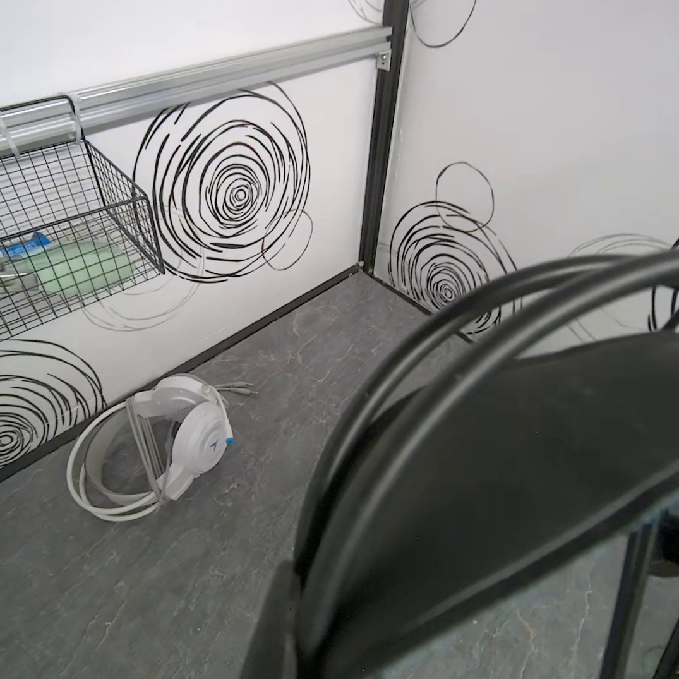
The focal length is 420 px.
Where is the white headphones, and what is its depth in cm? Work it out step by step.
Pixel: (183, 400)
Endpoints: (135, 394), (187, 487)
Apparent size = √((187 - 135)² + (487 - 394)²) = 107 px
Actual size ≈ 16.2 cm
Distance = focal length × actual size / apparent size = 420 × 16.2 / 107 = 63.6 cm
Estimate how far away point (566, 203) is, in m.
0.628
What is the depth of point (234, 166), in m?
0.664
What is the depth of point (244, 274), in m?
0.792
